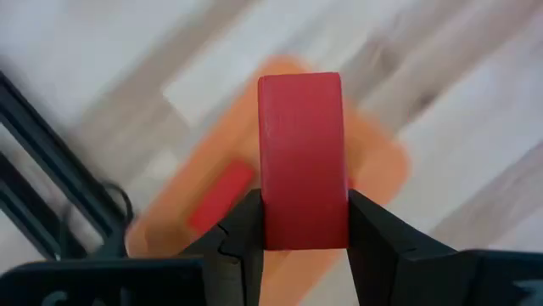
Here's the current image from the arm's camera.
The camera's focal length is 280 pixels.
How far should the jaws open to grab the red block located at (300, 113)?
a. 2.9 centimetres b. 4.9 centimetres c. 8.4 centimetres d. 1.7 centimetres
a. 2.9 centimetres
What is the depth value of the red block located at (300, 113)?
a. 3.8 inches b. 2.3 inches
a. 3.8 inches
